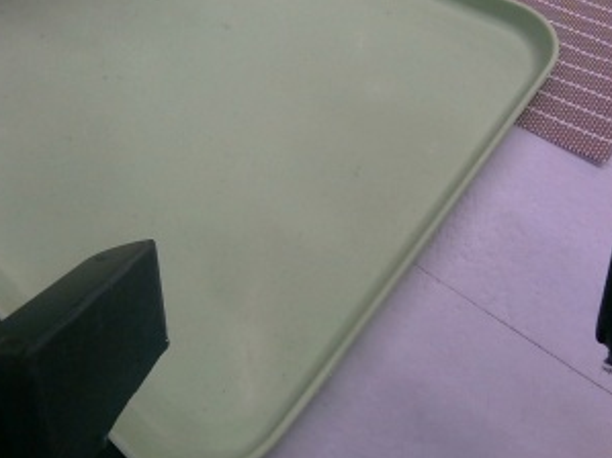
Straight-line distance, point (x=344, y=420) to point (x=234, y=46) in inches?
7.9 inches
Straight-line distance, point (x=258, y=211) to point (x=328, y=326) in inches?
2.4 inches
Straight-line distance, point (x=269, y=411) to point (x=144, y=299) in inches?
3.7 inches
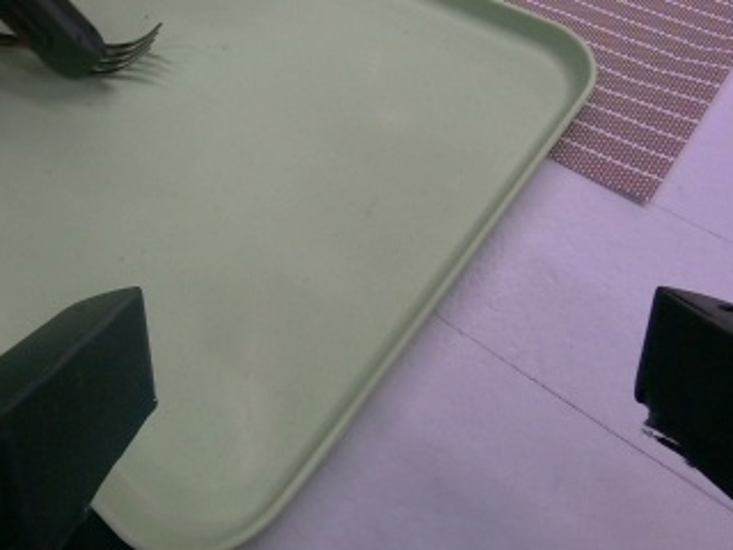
Straight-line distance, point (x=239, y=53) to point (x=271, y=427) in inches?
7.3 inches
Straight-line distance, point (x=484, y=303) to point (x=603, y=44) in inches?
6.0 inches
Straight-line distance, point (x=447, y=225) to point (x=298, y=280) in inches?
2.5 inches
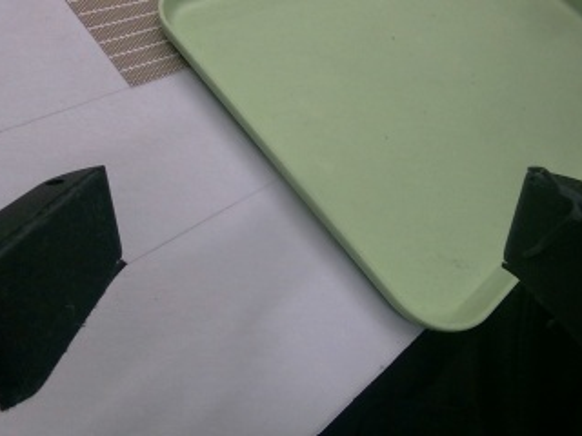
Straight-line distance, point (x=490, y=375) to point (x=351, y=182) in inches?
4.7 inches
Straight-line distance, point (x=62, y=260) to point (x=19, y=59) in inches?
7.8 inches
Straight-line distance, point (x=410, y=238) to point (x=279, y=164) in inches?
3.2 inches
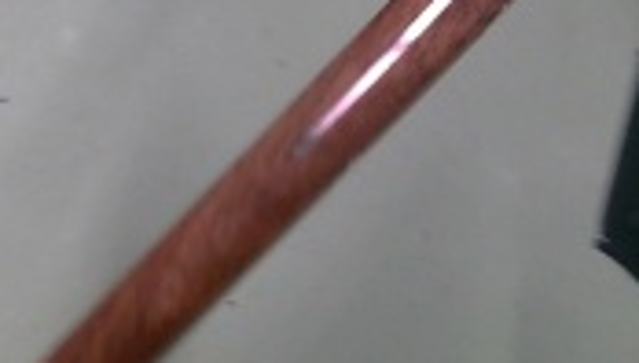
Straight-line distance, point (x=134, y=93) to point (x=508, y=357) in inches?
4.1 inches
Straight-line distance, point (x=299, y=71) to point (x=526, y=111) in inches?
2.3 inches
Straight-line distance, point (x=431, y=100) to point (x=490, y=86) in inches?
0.6 inches
